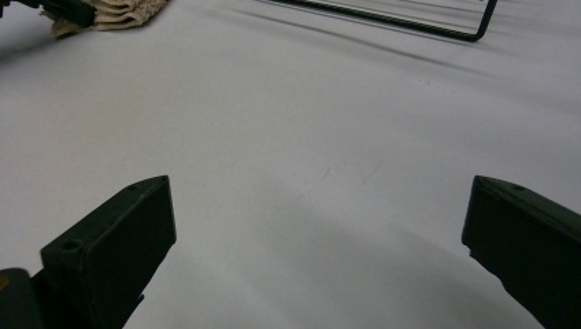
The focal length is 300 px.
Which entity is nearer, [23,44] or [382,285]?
[382,285]

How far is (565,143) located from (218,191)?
166 millimetres

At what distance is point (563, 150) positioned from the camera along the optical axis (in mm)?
132

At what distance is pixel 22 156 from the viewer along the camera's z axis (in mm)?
209

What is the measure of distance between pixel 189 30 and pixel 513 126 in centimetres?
25.3

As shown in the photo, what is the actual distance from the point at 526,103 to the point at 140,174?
21.4cm

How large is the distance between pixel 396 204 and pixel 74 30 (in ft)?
1.18

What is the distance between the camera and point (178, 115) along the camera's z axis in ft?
0.66

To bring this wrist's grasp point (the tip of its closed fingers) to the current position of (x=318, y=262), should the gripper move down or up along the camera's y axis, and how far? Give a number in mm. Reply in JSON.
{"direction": "down", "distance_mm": 35}

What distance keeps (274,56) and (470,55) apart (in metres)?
0.13

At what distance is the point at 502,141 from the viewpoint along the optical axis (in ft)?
0.46

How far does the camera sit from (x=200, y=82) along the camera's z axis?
0.712 ft

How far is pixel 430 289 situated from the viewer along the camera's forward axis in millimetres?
112

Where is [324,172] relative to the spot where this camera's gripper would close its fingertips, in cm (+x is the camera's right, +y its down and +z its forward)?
(0.8, -0.3, 3.9)

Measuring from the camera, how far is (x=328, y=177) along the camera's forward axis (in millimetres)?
149

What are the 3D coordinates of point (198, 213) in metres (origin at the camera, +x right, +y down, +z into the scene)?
(-0.047, 0.025, 0.152)

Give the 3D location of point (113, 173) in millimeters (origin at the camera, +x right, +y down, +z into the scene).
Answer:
(-109, 6, 182)

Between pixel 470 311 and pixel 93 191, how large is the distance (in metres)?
0.20

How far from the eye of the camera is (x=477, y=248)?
0.276 feet

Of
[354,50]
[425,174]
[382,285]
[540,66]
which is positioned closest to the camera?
[382,285]

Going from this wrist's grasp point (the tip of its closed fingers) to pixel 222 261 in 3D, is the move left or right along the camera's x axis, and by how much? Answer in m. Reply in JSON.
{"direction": "left", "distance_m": 0.039}

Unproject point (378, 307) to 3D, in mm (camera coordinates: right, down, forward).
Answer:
(33, 54, 112)

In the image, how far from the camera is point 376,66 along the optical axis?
189 mm

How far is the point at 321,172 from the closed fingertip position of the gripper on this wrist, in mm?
40

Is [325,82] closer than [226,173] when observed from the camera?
No

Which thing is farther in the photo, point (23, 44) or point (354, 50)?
point (23, 44)

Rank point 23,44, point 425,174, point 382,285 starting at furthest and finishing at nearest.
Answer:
1. point 23,44
2. point 425,174
3. point 382,285
